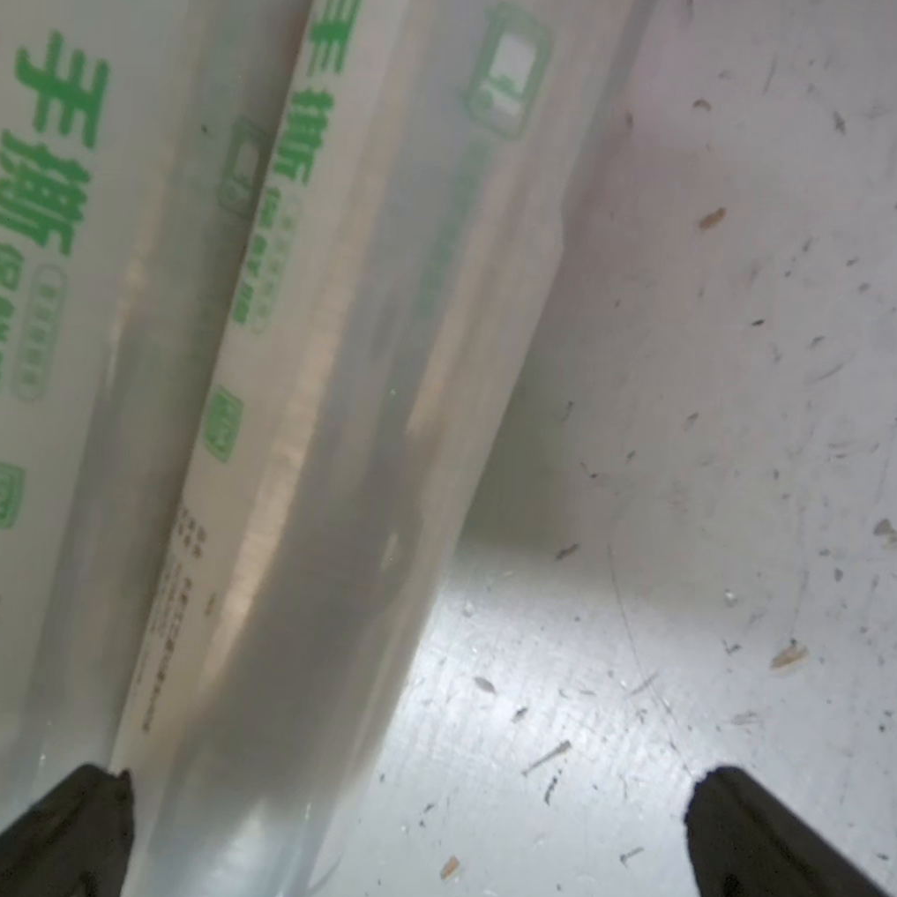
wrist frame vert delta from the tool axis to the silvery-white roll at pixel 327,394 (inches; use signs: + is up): 2
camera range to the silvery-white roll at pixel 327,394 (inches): 3
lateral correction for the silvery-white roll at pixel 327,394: left
